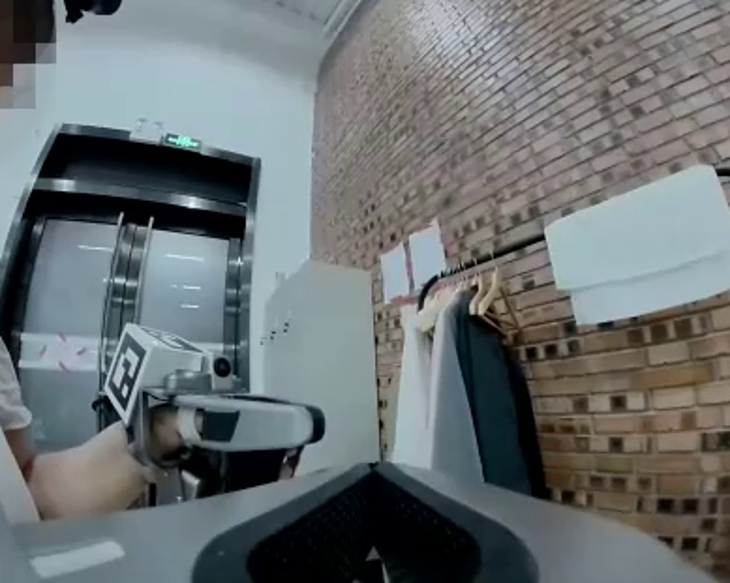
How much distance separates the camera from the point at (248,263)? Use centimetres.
236.6 centimetres
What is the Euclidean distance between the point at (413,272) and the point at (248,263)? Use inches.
61.9 inches
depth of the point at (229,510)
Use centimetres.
6.2 centimetres
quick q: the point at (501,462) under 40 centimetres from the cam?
no
